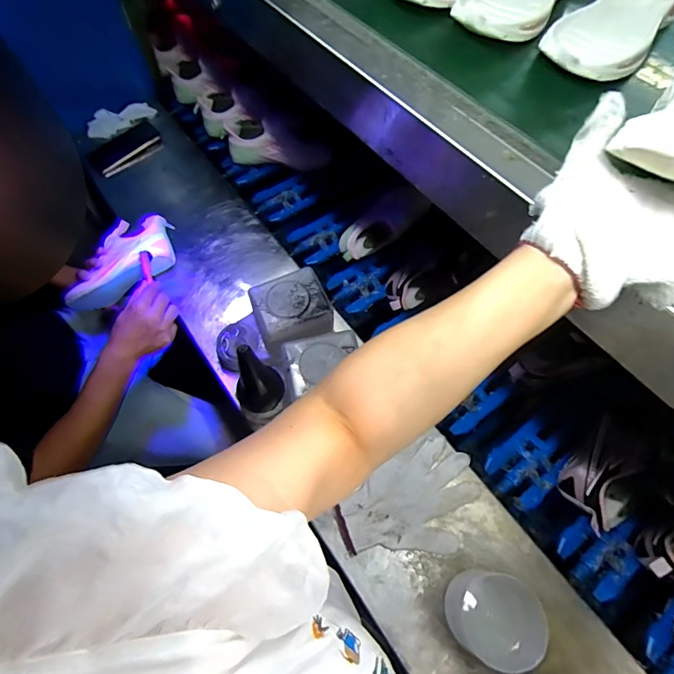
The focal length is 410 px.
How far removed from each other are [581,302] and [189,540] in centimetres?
29.0

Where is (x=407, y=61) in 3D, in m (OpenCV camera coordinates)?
(0.076, -0.302, 0.444)

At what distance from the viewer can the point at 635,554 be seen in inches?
24.12

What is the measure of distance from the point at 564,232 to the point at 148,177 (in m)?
0.87

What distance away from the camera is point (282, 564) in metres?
0.17

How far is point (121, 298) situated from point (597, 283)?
0.77 m

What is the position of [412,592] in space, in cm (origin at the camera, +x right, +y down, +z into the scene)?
(9.9, 33.9, 55.1)

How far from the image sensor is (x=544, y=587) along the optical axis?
563 mm

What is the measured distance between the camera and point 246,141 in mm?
868

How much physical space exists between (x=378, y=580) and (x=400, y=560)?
0.04 metres

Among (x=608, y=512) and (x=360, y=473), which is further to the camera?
(x=608, y=512)

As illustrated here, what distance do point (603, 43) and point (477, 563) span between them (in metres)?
0.63

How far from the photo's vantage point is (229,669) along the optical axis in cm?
17.6

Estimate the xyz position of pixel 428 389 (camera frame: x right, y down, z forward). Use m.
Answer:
(0.062, 0.036, 0.284)

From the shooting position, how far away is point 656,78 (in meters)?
0.43

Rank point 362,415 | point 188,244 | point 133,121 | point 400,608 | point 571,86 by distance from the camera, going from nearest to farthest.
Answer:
point 362,415, point 571,86, point 400,608, point 188,244, point 133,121

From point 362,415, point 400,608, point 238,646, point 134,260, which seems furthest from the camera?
point 134,260

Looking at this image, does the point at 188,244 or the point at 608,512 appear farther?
the point at 188,244

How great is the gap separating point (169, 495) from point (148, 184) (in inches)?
35.42

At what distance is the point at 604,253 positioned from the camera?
0.923ft

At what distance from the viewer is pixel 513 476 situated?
649 millimetres

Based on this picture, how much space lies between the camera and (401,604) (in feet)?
1.78
